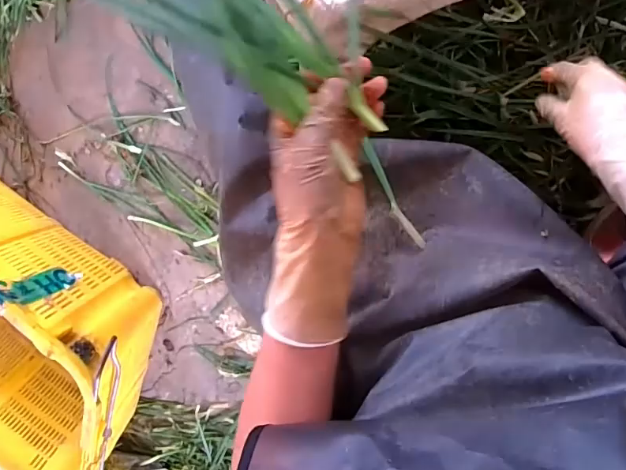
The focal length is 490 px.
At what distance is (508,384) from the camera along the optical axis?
298 millimetres

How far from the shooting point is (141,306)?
0.869 metres

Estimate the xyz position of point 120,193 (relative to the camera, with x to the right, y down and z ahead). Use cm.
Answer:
(-39.0, -7.0, 91.6)

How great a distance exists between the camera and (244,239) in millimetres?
467

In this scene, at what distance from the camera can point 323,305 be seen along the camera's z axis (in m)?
0.362

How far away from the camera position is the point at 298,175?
12.95 inches

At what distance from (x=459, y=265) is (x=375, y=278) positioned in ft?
0.300

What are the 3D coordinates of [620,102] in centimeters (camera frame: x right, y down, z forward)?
(24.1, -10.2, 31.7)

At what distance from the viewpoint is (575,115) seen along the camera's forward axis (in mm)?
342

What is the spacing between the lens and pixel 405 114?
1.799 feet

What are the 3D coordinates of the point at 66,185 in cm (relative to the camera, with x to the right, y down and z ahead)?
(-54.1, -8.5, 94.7)

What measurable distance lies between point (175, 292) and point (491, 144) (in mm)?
681

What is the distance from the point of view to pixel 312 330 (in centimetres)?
36.9

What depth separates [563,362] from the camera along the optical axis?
285 mm
